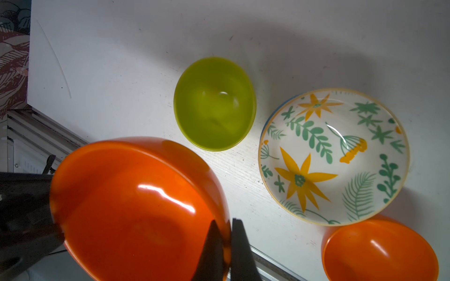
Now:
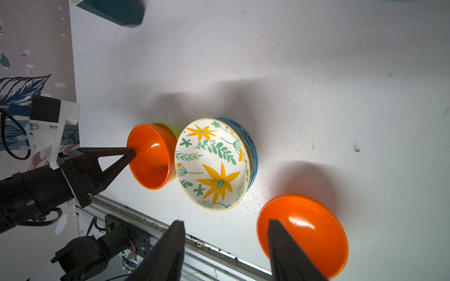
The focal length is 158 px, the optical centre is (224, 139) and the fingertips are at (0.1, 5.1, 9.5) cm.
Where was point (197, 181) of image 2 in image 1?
[275, 170]
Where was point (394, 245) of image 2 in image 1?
out of view
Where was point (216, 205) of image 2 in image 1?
[308, 213]
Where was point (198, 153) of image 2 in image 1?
[283, 131]
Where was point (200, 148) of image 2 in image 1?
[288, 126]
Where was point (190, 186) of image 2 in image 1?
[270, 177]
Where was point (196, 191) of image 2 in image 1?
[276, 186]
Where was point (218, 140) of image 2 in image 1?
[318, 123]
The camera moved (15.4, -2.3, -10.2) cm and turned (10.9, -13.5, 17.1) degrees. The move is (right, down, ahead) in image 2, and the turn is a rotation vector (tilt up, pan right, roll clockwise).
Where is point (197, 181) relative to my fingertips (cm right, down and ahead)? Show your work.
In image 1: (275, 170)
Lens distortion: small
With the camera's turn undone = (275, 170) rotated by (-10.9, 13.5, -17.1) degrees = (338, 183)
Disparity in x = 338 − 197 = 141 px
Pixels from centre = 338 − 224 = 114 px
Depth = (focal length × move right − pixels from centre × move ahead) ÷ disparity = (158 × 15.4 − 114 × (-10.2)) ÷ 141 = (2433.2 − (-1162.8)) ÷ 141 = 3596 ÷ 141 = 25.5 cm
Right of the camera ≈ -4.4 cm
Down from the camera ≈ 6.4 cm
From the fingertips = (right, down, depth) − fingertips = (-4.4, 6.4, 25.5) − (0.1, 5.1, 9.5) = (-4.5, 1.3, 16.0) cm
Is that point where the fingertips would close? no
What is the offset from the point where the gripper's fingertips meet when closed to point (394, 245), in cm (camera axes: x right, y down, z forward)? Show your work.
In image 1: out of view, so can't triangulate
Estimated depth ≈ 21.2 cm
Right of the camera ≈ 22.8 cm
Down from the camera ≈ 13.4 cm
From the fingertips = (right, down, depth) − fingertips = (22.8, 13.4, 21.2) − (0.1, 5.1, 9.5) = (22.7, 8.3, 11.7) cm
Is that point where the fingertips would close? no
